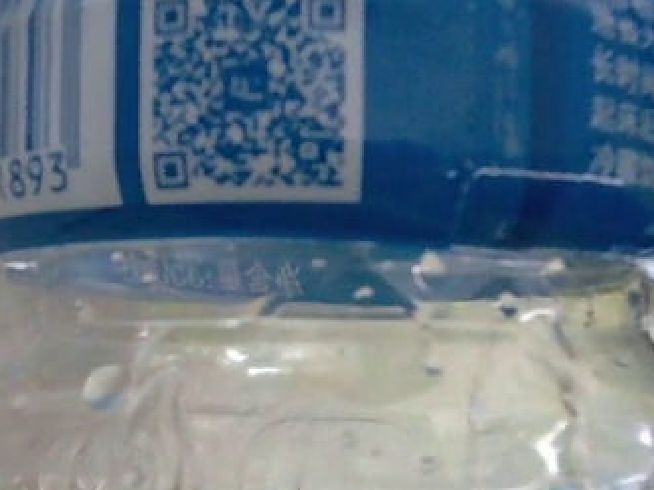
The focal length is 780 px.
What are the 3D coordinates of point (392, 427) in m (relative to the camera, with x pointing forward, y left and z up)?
(0.067, -0.006, -0.016)

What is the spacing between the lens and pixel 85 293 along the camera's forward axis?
0.075 m

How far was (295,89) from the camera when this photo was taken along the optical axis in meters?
0.069

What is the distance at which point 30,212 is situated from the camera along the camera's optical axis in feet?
0.251

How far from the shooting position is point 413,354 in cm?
6.9

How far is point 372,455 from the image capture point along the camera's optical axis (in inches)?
2.58

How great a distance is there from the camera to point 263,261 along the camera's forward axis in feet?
0.230

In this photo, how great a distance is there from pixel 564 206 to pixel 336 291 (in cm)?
2.2

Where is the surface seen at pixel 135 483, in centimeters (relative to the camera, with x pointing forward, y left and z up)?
(6.6, 1.7, -2.1)

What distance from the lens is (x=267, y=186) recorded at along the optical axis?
0.226 ft

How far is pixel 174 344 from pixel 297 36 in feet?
0.097

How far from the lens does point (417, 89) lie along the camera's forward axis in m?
0.069

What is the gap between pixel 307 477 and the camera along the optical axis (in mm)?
65

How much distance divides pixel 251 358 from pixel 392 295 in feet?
0.045

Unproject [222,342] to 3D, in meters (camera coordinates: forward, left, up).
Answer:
(0.070, 0.010, -0.009)

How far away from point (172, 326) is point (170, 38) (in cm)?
2.6
